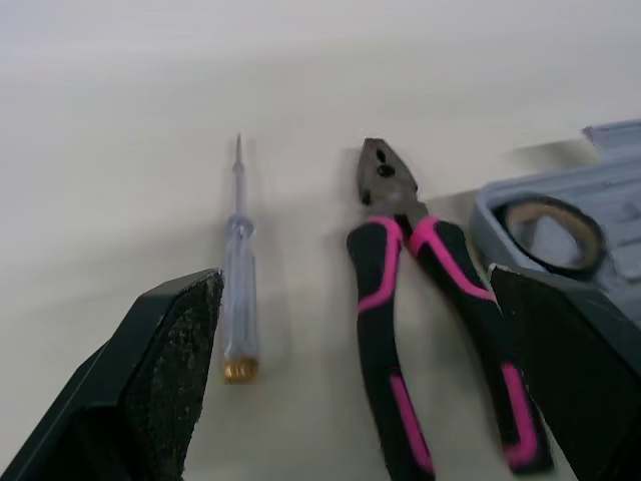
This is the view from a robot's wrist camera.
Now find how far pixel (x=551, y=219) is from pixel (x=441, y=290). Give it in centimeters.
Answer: They're about 6.3 cm apart.
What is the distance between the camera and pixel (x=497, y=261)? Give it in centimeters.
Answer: About 16.5 cm.
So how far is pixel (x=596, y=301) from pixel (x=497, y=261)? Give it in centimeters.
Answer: Somewhere around 9.7 cm.
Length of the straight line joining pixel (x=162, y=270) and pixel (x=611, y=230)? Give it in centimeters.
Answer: Roughly 19.7 cm in a straight line.
